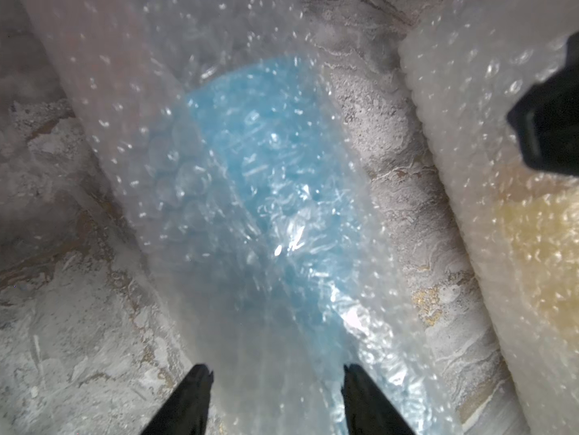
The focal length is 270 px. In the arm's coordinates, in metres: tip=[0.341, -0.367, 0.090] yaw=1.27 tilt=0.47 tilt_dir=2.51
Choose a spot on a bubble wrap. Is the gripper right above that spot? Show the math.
Bubble wrap: pixel (569, 243)
Going straight down, the gripper lands at: (260, 314)
Gap right in the picture ~ 0.140 m
Gap up in the picture ~ 0.044 m
Picture right, in the arm's axes = (cos(yaw), sin(yaw)) = (cos(1.27), sin(1.27)) = (0.296, 0.955)
Picture up, in the arm's axes = (-sin(yaw), cos(yaw)) = (-0.955, 0.296)
Move = gap right * picture right + gap up * picture up = 0.140 * (0.296, 0.955) + 0.044 * (-0.955, 0.296) = (-0.001, 0.147) m
New position = tip + move = (0.341, -0.367) + (-0.001, 0.147) = (0.340, -0.220) m
Distance to move = sqrt((-0.001)**2 + 0.147**2) = 0.147 m
Lined up (within 0.02 m)? 0.147 >= 0.02, so no
